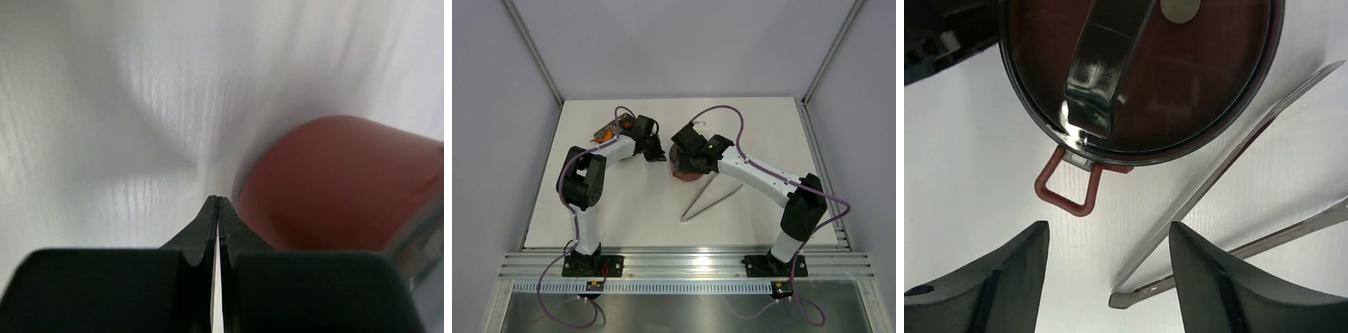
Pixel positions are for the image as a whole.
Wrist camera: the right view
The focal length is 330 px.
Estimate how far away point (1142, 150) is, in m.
0.181
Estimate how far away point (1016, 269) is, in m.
0.101
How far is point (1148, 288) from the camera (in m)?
0.318
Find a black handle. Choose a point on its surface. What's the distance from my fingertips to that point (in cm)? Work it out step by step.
Where the fingertips would meet: at (1108, 230), depth ≈ 14.9 cm
Black handle: at (1101, 57), depth ≈ 13.1 cm
Forward = object depth - fingertip depth = 13.1 - 14.9 = -1.8 cm
Right of the fingertips ≈ -0.2 cm
Down from the fingertips ≈ -7.1 cm
Total distance = sqrt(forward^2 + right^2 + down^2) = sqrt((-1.8)^2 + (-0.2)^2 + (-7.1)^2) = 7.3 cm
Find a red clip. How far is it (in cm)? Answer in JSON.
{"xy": [1067, 184], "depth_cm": 30.9}
